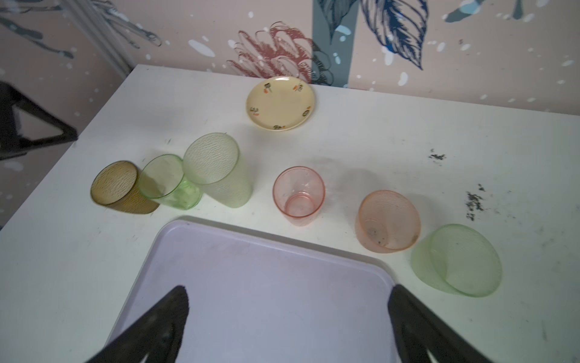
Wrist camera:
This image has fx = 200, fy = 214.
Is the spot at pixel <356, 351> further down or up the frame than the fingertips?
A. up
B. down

B

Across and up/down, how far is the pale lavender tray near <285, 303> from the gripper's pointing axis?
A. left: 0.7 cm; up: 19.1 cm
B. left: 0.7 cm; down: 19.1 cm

B

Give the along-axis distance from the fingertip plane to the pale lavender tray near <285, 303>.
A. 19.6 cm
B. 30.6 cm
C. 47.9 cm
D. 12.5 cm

D

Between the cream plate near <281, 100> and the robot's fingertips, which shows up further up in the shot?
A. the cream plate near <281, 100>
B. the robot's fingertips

A

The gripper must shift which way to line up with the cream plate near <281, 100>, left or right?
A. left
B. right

A

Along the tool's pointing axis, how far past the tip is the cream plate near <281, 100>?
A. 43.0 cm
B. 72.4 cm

A

